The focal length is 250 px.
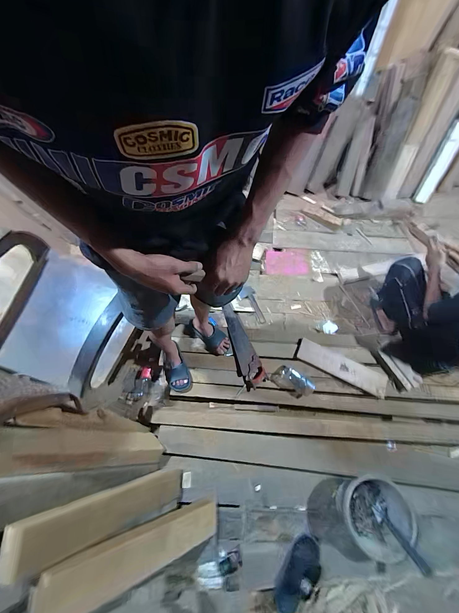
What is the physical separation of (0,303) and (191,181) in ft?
4.332

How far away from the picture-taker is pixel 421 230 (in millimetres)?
1820

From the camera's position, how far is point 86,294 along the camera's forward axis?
3.542 feet

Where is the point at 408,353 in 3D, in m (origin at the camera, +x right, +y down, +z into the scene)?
(0.976, 0.257, 1.348)

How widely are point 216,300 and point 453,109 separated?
87.48 inches

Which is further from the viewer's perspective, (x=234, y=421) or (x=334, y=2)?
(x=234, y=421)

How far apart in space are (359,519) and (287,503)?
0.304 m

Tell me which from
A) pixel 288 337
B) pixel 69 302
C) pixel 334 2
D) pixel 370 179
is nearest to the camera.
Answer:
pixel 334 2

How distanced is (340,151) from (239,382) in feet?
6.148

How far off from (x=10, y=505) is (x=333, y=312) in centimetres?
160.3

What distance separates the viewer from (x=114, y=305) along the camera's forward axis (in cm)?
84.3

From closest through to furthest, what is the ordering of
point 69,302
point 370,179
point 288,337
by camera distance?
point 69,302
point 288,337
point 370,179

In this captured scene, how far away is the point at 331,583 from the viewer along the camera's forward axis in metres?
1.021

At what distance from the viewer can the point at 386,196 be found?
1.884 metres

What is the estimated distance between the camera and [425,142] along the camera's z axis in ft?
5.801

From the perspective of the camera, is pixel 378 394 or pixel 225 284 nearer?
pixel 225 284

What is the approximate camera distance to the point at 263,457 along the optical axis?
120.7 cm

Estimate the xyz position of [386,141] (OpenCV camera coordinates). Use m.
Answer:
(1.137, -1.189, 1.790)

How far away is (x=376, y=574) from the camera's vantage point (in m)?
1.023

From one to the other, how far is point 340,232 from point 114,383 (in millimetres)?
1772

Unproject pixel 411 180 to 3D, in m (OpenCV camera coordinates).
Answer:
(1.376, -0.954, 1.875)

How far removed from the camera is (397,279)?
125.9 cm

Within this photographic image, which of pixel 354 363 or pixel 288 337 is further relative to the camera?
pixel 288 337
